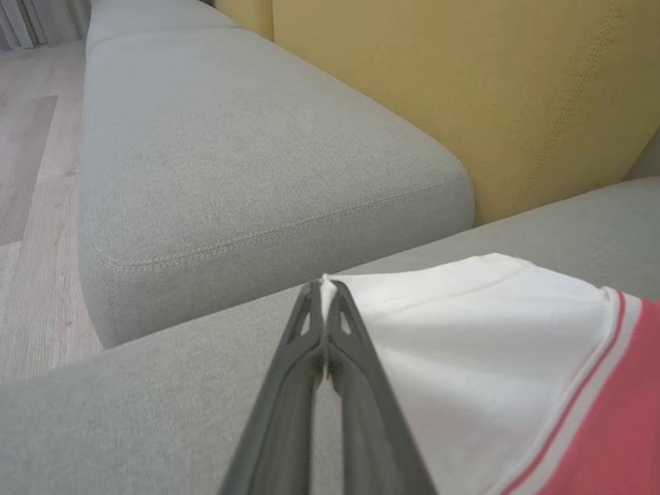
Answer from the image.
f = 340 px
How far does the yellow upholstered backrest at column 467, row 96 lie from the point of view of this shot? 552 millimeters
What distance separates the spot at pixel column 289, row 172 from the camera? 436 millimeters
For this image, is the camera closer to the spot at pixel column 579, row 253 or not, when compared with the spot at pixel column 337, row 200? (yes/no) yes
